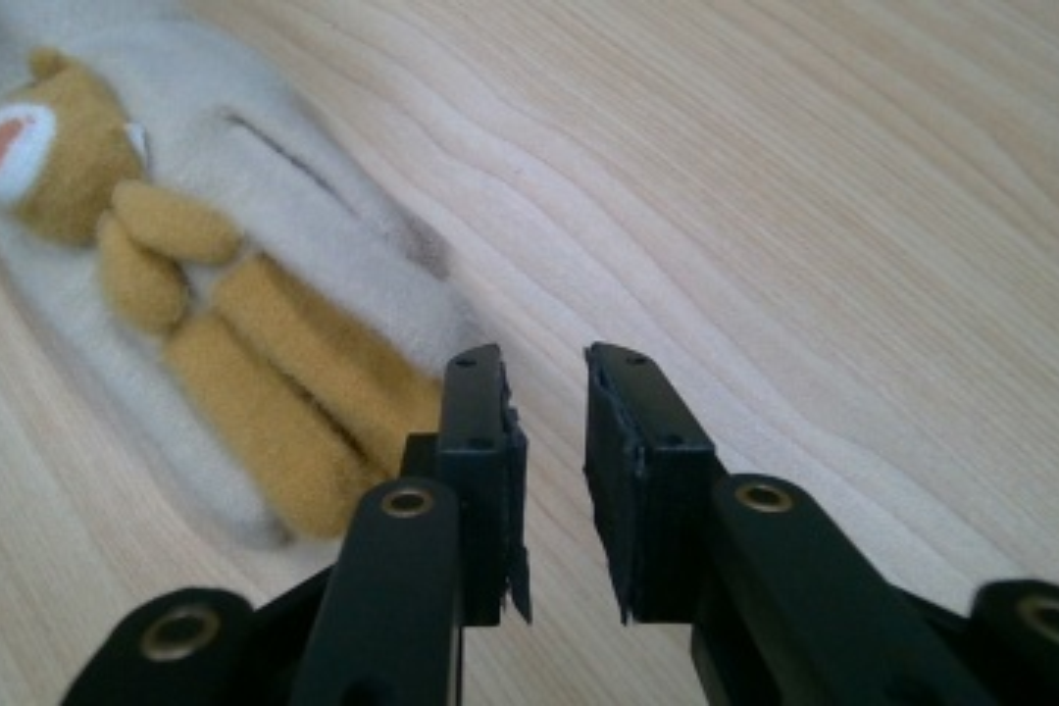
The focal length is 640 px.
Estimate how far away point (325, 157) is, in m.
0.171
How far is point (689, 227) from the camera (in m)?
0.191
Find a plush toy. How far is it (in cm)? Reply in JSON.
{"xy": [216, 257], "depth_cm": 14.9}
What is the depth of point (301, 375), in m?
0.150
